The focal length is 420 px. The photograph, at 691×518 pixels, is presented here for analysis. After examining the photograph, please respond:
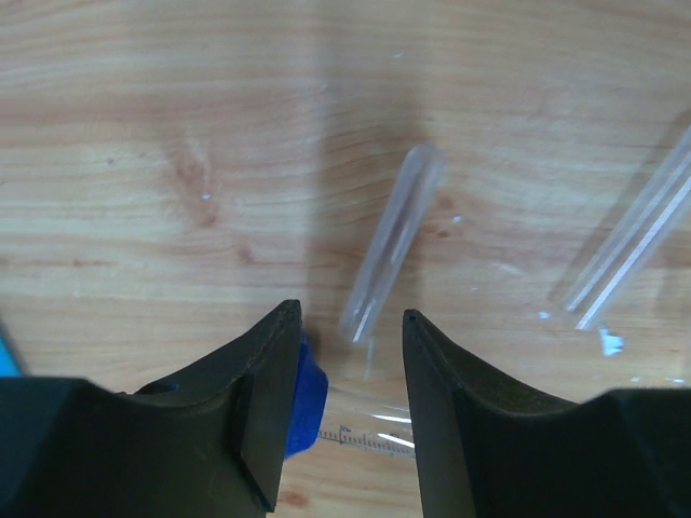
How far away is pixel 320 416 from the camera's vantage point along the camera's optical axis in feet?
0.56

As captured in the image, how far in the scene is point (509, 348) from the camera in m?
0.17

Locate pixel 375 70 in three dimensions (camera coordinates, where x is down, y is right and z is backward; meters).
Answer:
(-0.060, 0.007, -0.132)

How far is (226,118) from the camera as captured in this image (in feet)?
0.47

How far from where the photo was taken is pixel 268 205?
0.16 m

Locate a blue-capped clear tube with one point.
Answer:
(311,389)

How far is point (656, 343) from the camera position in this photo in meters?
0.16

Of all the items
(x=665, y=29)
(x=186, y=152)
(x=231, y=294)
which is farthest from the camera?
(x=231, y=294)

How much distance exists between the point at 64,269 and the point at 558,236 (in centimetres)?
20.0

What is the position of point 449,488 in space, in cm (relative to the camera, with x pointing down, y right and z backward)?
(4.0, 1.7, -7.5)

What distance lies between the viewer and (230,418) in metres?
0.07

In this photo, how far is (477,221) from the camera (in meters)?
0.15

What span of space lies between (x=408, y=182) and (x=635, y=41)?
0.249 ft

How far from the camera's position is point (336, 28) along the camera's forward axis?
0.421ft

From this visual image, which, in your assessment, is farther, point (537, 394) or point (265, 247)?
point (265, 247)

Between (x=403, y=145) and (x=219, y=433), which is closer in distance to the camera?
(x=219, y=433)

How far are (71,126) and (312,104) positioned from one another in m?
0.09

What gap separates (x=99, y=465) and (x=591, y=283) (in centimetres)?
15.7

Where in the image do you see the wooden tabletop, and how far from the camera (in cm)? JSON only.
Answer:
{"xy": [162, 162], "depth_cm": 15.4}
